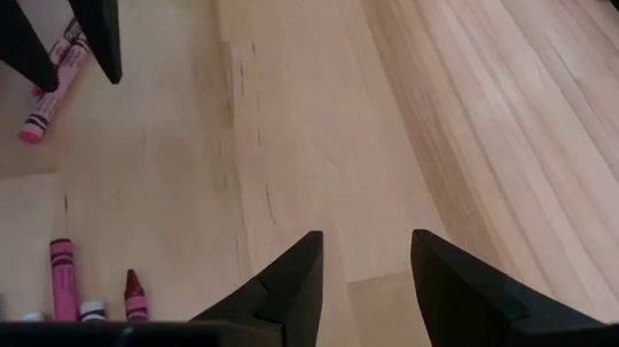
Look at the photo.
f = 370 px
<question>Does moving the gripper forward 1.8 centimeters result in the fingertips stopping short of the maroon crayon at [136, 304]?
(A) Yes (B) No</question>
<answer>A</answer>
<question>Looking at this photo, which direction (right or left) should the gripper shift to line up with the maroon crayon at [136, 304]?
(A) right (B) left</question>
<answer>B</answer>
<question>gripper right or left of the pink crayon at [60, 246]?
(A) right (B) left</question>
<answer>A</answer>
